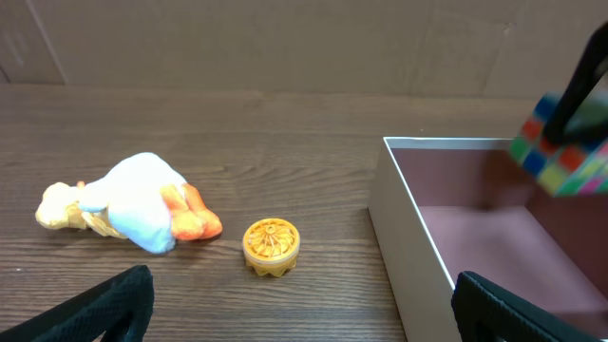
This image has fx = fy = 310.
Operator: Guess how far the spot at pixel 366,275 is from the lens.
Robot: That's 0.279 metres.
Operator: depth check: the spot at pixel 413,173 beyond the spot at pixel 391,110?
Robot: no
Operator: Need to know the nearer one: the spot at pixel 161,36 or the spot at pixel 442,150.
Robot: The nearer one is the spot at pixel 442,150.
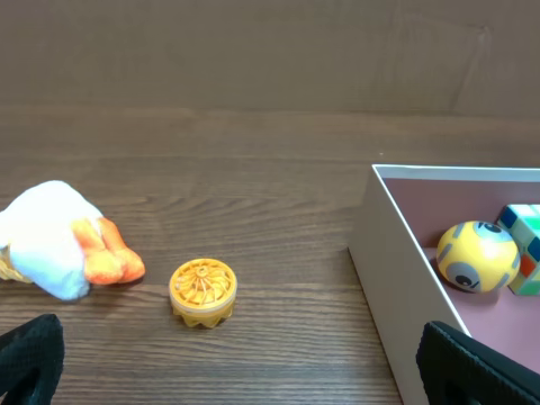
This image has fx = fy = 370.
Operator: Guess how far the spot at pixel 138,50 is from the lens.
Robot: That's 0.533 metres.
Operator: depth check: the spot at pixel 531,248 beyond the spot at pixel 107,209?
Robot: no
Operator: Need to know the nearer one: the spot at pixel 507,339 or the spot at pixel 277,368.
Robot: The nearer one is the spot at pixel 277,368.
